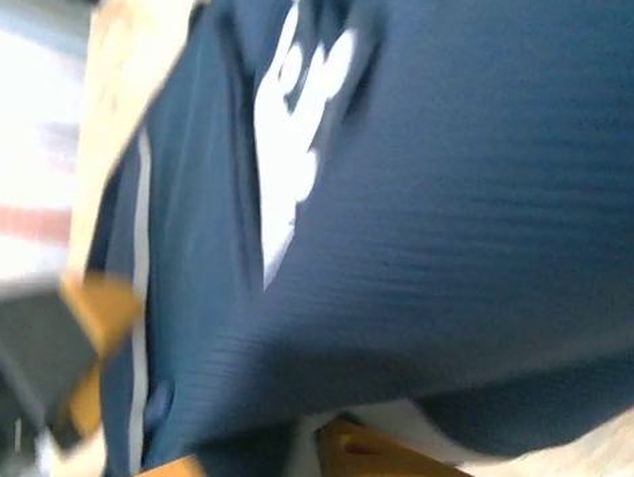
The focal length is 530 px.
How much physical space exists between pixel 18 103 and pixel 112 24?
5.21 inches

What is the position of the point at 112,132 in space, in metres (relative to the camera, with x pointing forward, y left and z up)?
(0.527, 0.206, 0.106)

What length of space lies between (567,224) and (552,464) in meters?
0.173

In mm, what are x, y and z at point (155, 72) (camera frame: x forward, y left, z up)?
(469, 144, 147)

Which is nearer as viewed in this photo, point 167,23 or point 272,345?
point 272,345

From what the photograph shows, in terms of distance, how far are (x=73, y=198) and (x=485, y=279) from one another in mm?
613

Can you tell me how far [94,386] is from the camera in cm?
20.4

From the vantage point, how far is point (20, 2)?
0.578m

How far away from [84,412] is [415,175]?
0.193 metres

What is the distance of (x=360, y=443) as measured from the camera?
81mm

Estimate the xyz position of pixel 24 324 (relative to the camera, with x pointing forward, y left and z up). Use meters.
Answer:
(0.199, 0.114, -0.033)

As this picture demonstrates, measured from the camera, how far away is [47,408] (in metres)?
0.188

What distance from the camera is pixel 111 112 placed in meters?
0.534

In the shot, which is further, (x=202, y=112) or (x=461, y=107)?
(x=202, y=112)

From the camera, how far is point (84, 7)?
0.631 metres

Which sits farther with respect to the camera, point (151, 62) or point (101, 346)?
point (151, 62)

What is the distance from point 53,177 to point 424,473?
60.1 centimetres

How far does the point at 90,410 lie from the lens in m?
0.201

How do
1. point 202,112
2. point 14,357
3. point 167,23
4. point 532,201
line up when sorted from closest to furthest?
1. point 532,201
2. point 14,357
3. point 202,112
4. point 167,23

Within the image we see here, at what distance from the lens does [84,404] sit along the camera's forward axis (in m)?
0.199

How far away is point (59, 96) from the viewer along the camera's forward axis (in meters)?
0.592

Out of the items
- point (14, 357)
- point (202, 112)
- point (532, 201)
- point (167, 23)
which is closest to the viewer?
point (532, 201)
